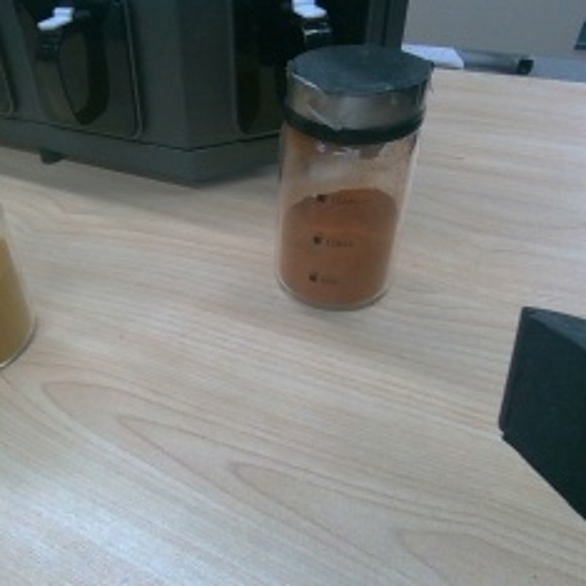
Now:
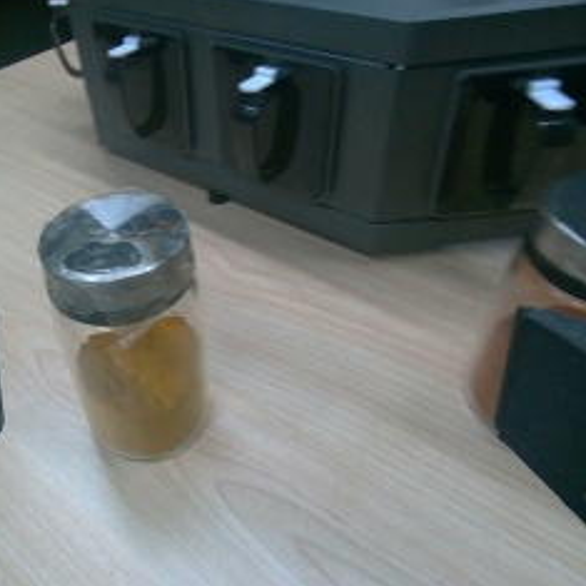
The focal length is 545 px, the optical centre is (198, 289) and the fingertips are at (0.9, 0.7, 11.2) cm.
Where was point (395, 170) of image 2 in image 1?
[198, 93]
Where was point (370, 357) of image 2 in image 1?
[195, 263]
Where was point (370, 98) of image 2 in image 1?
[158, 24]
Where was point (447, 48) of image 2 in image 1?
out of view
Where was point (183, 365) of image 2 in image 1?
out of view
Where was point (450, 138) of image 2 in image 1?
[240, 59]
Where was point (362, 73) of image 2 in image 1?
[146, 0]
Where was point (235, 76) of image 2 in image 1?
[35, 21]
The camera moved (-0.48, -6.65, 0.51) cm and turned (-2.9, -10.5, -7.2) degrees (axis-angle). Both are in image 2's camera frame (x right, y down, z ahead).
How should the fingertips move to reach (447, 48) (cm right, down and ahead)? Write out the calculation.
In image 1: out of view, so can't triangulate
Depth by eye ≈ 24.2 cm
Right of the camera ≈ 11.2 cm
Down from the camera ≈ -10.8 cm
From the fingertips = (right, down, depth) - fingertips = (11.2, -10.8, 24.2) - (0.9, 0.7, 11.2) = (10.3, -11.5, 13.0) cm
If I closed now, would that point be between the fingertips? no
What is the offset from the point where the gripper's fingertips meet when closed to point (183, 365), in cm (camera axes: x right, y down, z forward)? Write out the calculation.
In image 1: out of view, so can't triangulate
Depth by eye ≈ 21.6 cm
Right of the camera = (x - centre x) · depth / focal length = (183 - 198) · 21.6 / 545 = -0.6 cm
Down from the camera = (y - centre y) · depth / focal length = (365 - 289) · 21.6 / 545 = 3.0 cm
From the fingertips = (right, down, depth) - fingertips = (-0.6, 3.0, 21.6) - (0.9, 0.7, 11.2) = (-1.5, 2.3, 10.4) cm
If I closed now, would that point be between the fingertips? no
